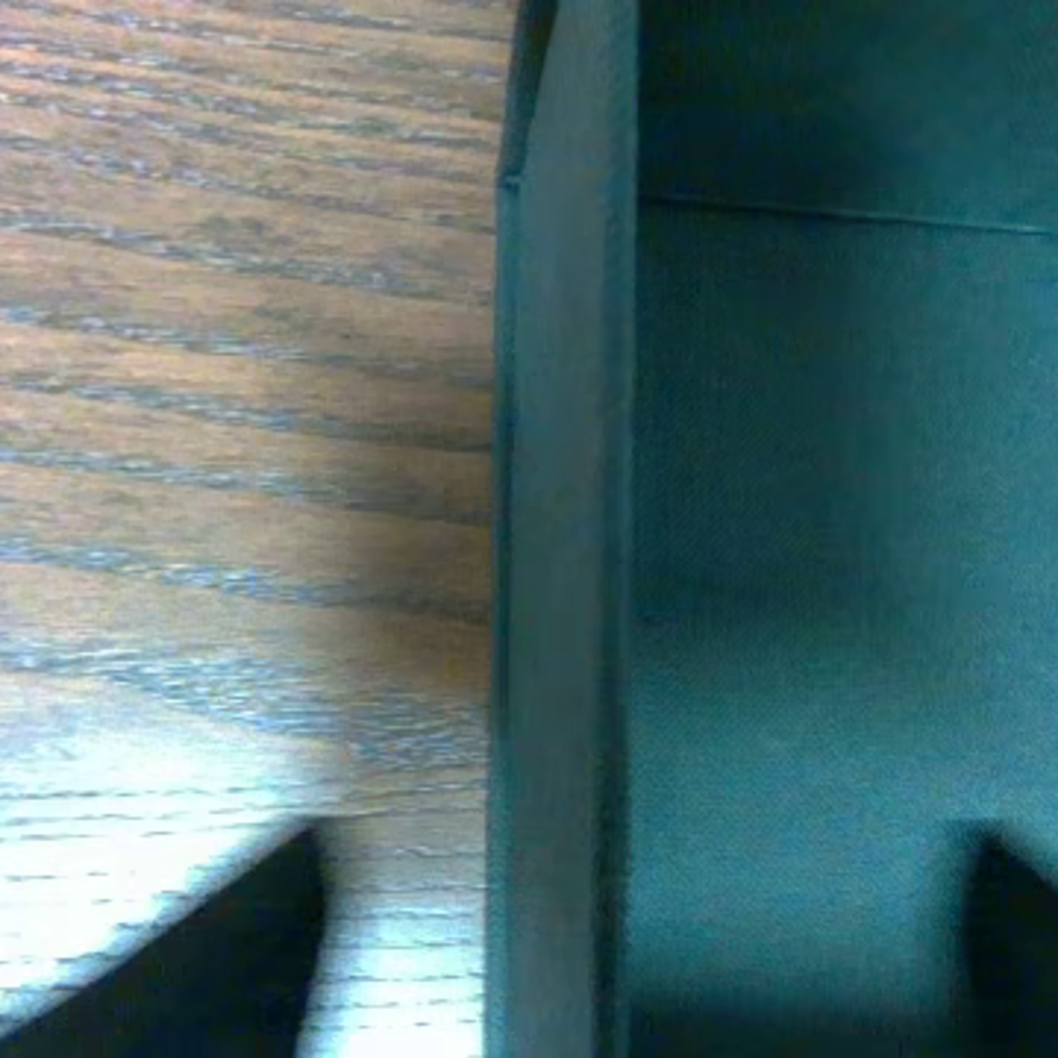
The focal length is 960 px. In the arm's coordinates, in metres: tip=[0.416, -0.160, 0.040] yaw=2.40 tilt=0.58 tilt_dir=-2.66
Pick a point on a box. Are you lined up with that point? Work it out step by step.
Box: at (1033, 307)
Where the gripper would land: (561, 783)
Error right in the picture ~ 0.077 m
Error up in the picture ~ 0.076 m
Picture right, in the arm's axes = (cos(yaw), sin(yaw)) = (cos(2.40), sin(2.40)) = (-0.737, 0.675)
Picture up, in the arm's axes = (-sin(yaw), cos(yaw)) = (-0.675, -0.737)
Move = error right * picture right + error up * picture up = 0.077 * (-0.737, 0.675) + 0.076 * (-0.675, -0.737) = (-0.108, -0.004) m
Goal = tip + move = (0.416, -0.160) + (-0.108, -0.004) = (0.308, -0.164) m
Distance to move = sqrt((-0.108)**2 + (-0.004)**2) = 0.108 m
Lined up (within 0.02 m)? 0.108 >= 0.02, so no
